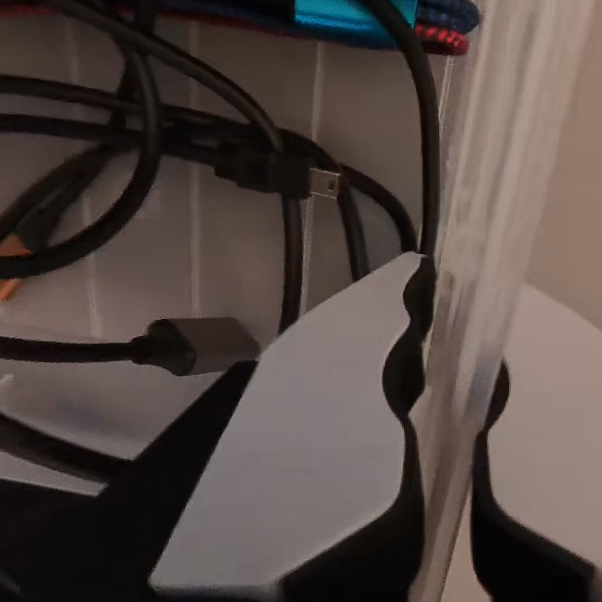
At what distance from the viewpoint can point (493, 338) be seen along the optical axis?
3.59 inches

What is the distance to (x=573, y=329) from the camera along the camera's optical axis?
0.095m

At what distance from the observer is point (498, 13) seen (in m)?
0.132

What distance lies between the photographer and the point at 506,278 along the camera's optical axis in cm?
8.6

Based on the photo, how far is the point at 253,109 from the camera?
0.510 feet

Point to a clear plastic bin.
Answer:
(513, 125)

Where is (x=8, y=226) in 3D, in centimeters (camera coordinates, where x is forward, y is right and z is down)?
(20.4, -7.9, -2.2)

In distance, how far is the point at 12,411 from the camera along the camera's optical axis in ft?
0.808

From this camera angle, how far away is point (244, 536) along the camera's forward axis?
0.073m

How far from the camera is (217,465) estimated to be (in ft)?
0.274

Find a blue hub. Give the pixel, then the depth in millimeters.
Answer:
[352,7], 126 millimeters
